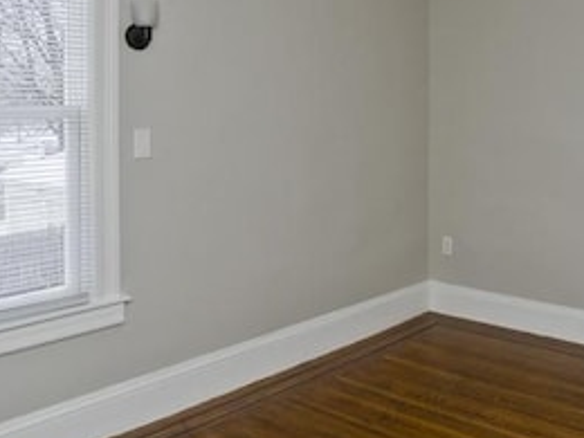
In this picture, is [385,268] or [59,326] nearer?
[59,326]

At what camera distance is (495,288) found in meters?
4.85

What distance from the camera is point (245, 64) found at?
12.5 feet

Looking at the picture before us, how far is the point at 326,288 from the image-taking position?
4448mm

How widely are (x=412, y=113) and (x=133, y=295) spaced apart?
2281mm

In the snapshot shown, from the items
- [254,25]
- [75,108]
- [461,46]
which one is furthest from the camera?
[461,46]

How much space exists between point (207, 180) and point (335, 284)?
116cm

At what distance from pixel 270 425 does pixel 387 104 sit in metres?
2.14

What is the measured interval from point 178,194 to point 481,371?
1882 millimetres

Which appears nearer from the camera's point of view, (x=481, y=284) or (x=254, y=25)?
(x=254, y=25)

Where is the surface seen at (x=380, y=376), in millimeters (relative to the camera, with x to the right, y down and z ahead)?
(492, 828, 4059)

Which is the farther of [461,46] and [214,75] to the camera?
[461,46]

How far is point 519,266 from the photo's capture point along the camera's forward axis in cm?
469

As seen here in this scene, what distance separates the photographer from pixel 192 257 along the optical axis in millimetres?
3729

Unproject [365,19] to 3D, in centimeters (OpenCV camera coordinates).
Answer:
(45, -124, 444)

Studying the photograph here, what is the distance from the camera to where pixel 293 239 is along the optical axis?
4.21 m

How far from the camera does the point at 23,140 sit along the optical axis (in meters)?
3.09

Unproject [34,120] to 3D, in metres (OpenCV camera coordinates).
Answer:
(-1.01, -0.41, 3.11)

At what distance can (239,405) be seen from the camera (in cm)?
377

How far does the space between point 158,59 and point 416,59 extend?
204 cm

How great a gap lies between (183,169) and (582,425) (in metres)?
2.20

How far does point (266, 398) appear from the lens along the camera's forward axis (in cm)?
383

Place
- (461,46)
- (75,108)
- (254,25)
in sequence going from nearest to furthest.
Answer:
1. (75,108)
2. (254,25)
3. (461,46)
